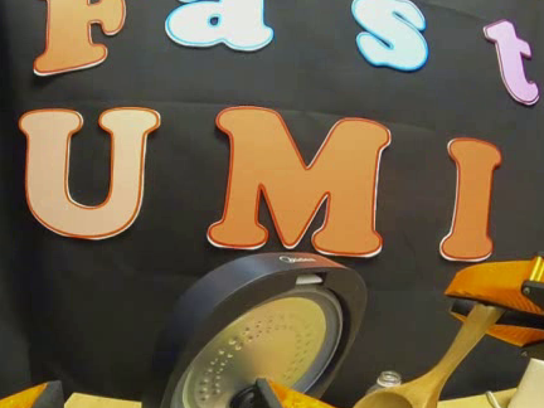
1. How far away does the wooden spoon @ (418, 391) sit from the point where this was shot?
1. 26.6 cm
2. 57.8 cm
1
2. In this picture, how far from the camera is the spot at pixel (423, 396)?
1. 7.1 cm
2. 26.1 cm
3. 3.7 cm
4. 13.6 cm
2
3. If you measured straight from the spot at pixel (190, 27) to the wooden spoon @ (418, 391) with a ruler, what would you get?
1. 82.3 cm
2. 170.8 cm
1
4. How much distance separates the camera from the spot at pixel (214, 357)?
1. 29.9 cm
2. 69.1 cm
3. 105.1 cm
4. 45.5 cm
1
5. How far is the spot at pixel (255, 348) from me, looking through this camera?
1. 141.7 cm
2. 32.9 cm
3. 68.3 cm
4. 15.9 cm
2
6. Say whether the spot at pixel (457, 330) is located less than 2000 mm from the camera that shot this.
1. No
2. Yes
2
